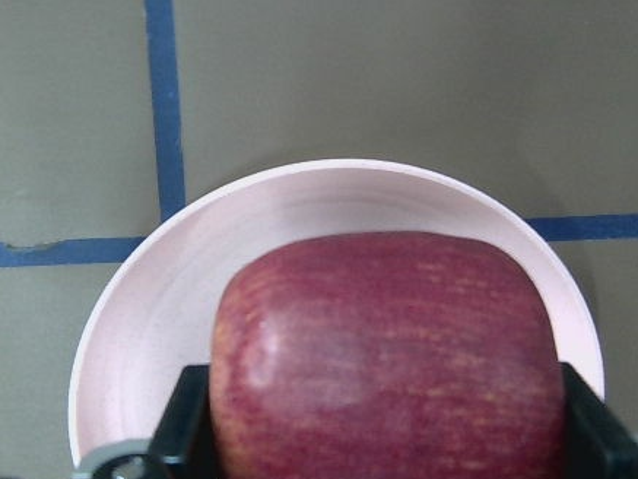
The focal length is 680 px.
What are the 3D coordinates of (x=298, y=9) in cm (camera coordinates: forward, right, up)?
(24.3, -0.7, 8.2)

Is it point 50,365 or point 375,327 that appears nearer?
point 375,327

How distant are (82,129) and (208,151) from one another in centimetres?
4.6

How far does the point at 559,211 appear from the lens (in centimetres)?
26.6

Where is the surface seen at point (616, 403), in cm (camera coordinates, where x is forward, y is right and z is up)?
(29.0, 12.7, -7.0)

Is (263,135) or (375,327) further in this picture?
(263,135)

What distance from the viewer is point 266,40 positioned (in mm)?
245

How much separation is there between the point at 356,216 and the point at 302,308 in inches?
4.88

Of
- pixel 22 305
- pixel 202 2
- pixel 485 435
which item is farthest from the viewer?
pixel 22 305

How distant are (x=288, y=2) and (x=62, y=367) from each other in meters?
0.166

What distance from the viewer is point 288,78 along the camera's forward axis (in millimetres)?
248

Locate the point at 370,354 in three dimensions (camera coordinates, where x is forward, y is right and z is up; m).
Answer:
(0.124, 0.009, -0.021)

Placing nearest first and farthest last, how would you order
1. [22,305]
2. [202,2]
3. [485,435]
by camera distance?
[485,435] → [202,2] → [22,305]

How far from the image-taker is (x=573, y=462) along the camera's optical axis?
123mm

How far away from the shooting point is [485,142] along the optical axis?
0.258 m

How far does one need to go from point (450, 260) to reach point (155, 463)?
0.067 metres

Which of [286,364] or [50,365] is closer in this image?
[286,364]

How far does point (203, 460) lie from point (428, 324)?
0.159 ft

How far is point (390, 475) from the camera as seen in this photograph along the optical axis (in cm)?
12.0

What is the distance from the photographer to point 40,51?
242 mm

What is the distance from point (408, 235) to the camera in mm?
149

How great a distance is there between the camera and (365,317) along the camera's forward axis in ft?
0.417

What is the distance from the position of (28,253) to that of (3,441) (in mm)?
82
